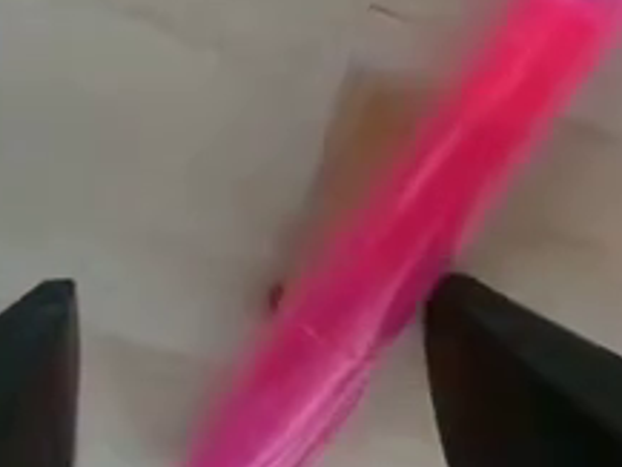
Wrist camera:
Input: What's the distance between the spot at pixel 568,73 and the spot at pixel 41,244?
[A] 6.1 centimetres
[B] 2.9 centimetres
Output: A
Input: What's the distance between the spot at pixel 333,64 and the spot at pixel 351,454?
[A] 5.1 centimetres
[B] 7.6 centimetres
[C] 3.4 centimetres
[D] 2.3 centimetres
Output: A
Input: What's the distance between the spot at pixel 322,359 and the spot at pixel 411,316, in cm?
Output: 1.1 centimetres
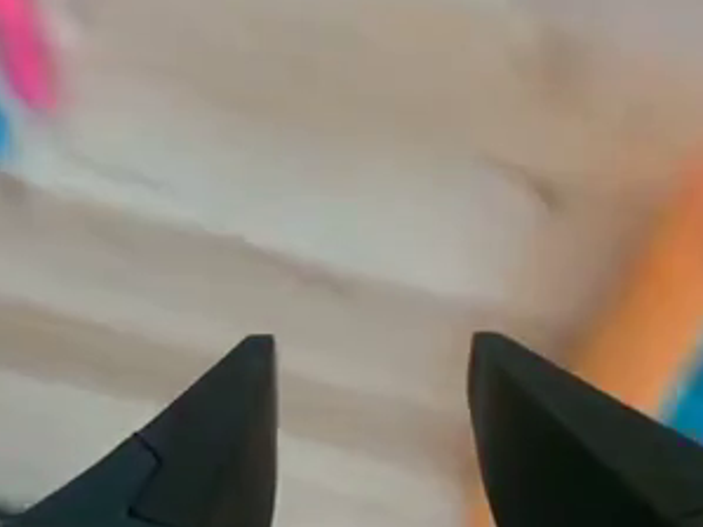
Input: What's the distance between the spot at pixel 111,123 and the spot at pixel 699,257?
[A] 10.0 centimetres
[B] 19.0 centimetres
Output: B
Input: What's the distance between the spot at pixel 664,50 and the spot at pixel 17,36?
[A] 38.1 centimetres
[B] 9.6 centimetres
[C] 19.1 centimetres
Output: C
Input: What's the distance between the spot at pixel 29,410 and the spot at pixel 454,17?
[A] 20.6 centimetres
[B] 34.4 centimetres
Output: A
